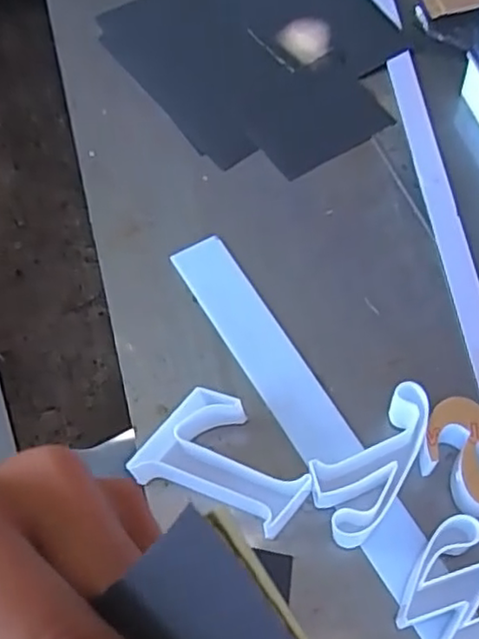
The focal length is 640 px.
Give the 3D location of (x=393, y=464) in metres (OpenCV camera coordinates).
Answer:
(0.123, 0.115, 0.495)

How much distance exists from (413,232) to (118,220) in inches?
11.41

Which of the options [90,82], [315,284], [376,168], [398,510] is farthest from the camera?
[90,82]

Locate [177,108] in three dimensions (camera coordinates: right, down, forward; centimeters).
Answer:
(-6.1, -22.3, 79.5)

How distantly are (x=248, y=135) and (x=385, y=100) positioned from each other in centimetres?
16.0

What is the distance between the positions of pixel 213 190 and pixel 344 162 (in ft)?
0.458

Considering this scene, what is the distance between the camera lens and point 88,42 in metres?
0.861

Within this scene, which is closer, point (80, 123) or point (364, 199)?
point (364, 199)

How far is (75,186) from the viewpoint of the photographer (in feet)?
5.948

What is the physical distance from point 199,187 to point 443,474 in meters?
0.381

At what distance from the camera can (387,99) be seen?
2.502ft

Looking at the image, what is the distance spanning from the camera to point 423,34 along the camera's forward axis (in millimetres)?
775

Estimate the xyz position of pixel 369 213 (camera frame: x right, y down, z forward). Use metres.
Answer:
(0.133, -0.103, 0.669)

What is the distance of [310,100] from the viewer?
2.483ft

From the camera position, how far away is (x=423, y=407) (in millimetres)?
514

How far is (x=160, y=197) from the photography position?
70.1cm

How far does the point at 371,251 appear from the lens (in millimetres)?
648

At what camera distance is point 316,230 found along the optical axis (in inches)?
26.17

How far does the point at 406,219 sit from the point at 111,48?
1.360 feet

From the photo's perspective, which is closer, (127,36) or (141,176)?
(141,176)

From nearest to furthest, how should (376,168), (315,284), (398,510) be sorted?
1. (398,510)
2. (315,284)
3. (376,168)

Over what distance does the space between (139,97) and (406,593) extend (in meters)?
0.589

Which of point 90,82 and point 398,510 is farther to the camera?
point 90,82
